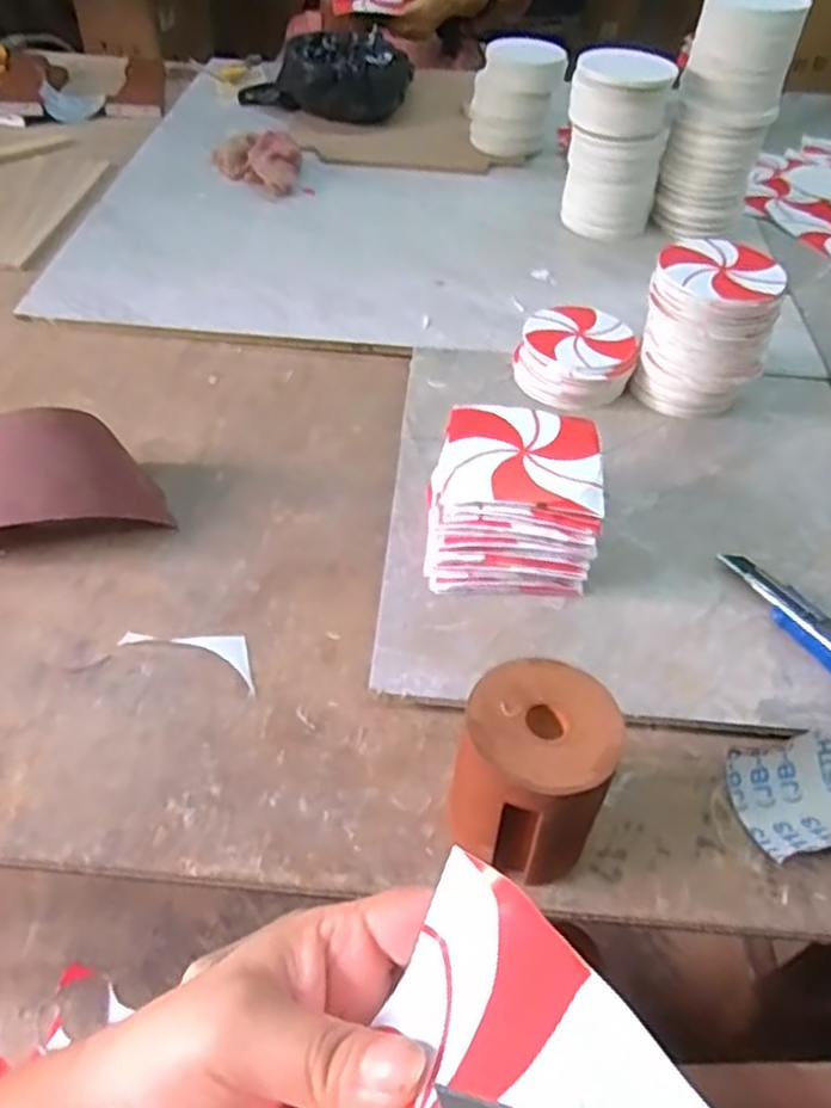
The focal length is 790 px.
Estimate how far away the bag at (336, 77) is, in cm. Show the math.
Edges: (243, 87), (396, 110)
True span ≈ 22.3 cm
Span in pixels = sqrt((396 - 243)^2 + (110 - 87)^2) = 155 px
Distance = focal length * true span / span in pixels = 790 * 22.3 / 155 = 113.7 cm
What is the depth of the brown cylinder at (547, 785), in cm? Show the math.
Edges: (572, 666), (487, 863)
True span ≈ 11.2 cm
Span in pixels = sqrt((572 - 487)^2 + (863 - 666)^2) = 215 px
Distance = focal length * true span / span in pixels = 790 * 11.2 / 215 = 41.2 cm
